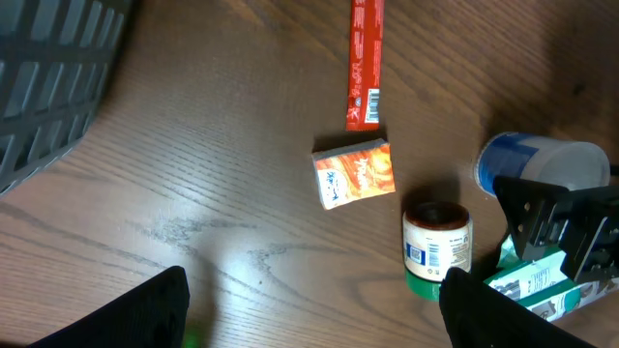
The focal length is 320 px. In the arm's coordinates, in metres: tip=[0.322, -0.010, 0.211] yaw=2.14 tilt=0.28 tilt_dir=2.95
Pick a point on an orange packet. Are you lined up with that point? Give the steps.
Orange packet: pixel (353, 168)
Where the gripper would land: (267, 152)
Error right in the image: about 0.078 m
Error up in the image: about -0.012 m
Image right, in the arm's axes = (cos(yaw), sin(yaw)) = (cos(2.14), sin(2.14)) = (-0.539, 0.842)
Image up, in the arm's axes = (-sin(yaw), cos(yaw)) = (-0.842, -0.539)
Move = error right * image right + error up * image up = 0.078 * (-0.539, 0.842) + (-0.012) * (-0.842, -0.539) = (-0.032, 0.072) m
New position = tip + move = (0.322, -0.010) + (-0.032, 0.072) = (0.290, 0.062) m
Length of the move = sqrt((-0.032)^2 + 0.072^2) = 0.079 m
Lined up (within 0.02 m)? 0.079 >= 0.02, so no
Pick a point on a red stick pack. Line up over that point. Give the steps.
Red stick pack: pixel (362, 80)
Where the gripper would land: (267, 152)
Error right in the image: about 0.090 m
Error up in the image: about 0.068 m
Image right, in the arm's axes = (cos(yaw), sin(yaw)) = (cos(2.14), sin(2.14)) = (-0.539, 0.842)
Image up, in the arm's axes = (-sin(yaw), cos(yaw)) = (-0.842, -0.539)
Move = error right * image right + error up * image up = 0.090 * (-0.539, 0.842) + 0.068 * (-0.842, -0.539) = (-0.106, 0.039) m
New position = tip + move = (0.322, -0.010) + (-0.106, 0.039) = (0.216, 0.029) m
Length of the move = sqrt((-0.106)^2 + 0.039^2) = 0.113 m
Lined up before moving (within 0.02 m)? 0.113 >= 0.02, so no
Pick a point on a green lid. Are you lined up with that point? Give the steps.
Green lid: pixel (424, 288)
Where the gripper would land: (267, 152)
Error right in the image: about 0.152 m
Error up in the image: about -0.137 m
Image right, in the arm's axes = (cos(yaw), sin(yaw)) = (cos(2.14), sin(2.14)) = (-0.539, 0.842)
Image up, in the arm's axes = (-sin(yaw), cos(yaw)) = (-0.842, -0.539)
Move = error right * image right + error up * image up = 0.152 * (-0.539, 0.842) + (-0.137) * (-0.842, -0.539) = (0.033, 0.202) m
New position = tip + move = (0.322, -0.010) + (0.033, 0.202) = (0.355, 0.192) m
Length of the move = sqrt(0.033^2 + 0.202^2) = 0.205 m
Lined up (within 0.02 m)? 0.205 >= 0.02, so no
